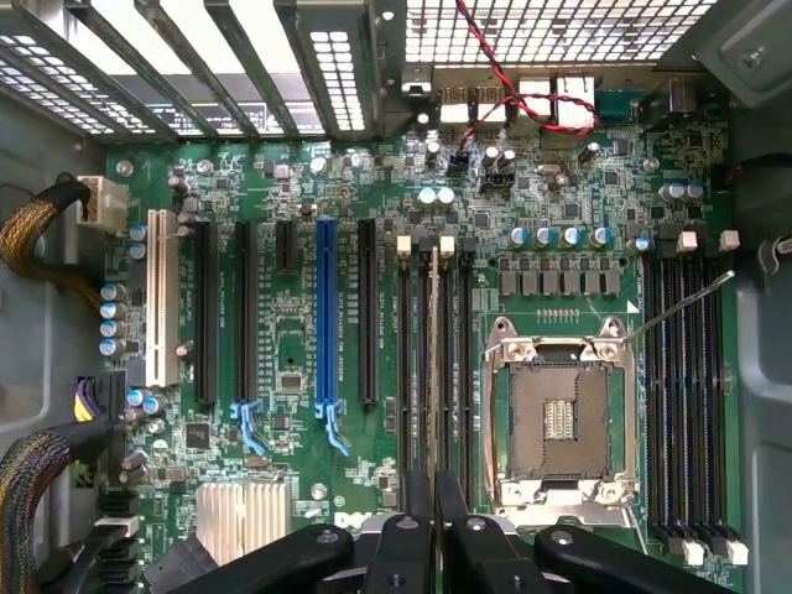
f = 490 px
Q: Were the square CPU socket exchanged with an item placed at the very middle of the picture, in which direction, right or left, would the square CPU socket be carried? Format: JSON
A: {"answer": "left"}
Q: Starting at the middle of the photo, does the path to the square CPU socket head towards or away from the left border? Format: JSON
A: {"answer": "away from"}
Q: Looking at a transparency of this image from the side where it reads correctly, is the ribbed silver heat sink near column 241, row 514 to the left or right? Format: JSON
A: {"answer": "left"}
